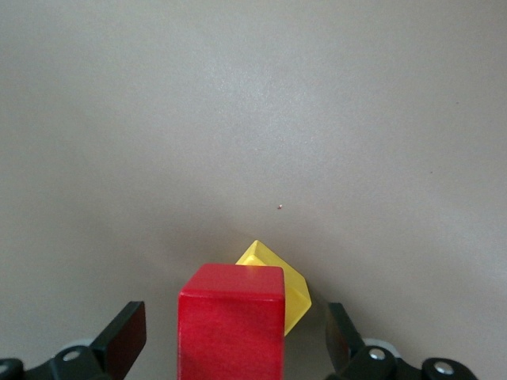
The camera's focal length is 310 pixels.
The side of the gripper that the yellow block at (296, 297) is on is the right.
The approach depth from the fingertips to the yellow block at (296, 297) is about 2.4 centimeters.
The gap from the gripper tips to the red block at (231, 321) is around 2.7 centimeters.
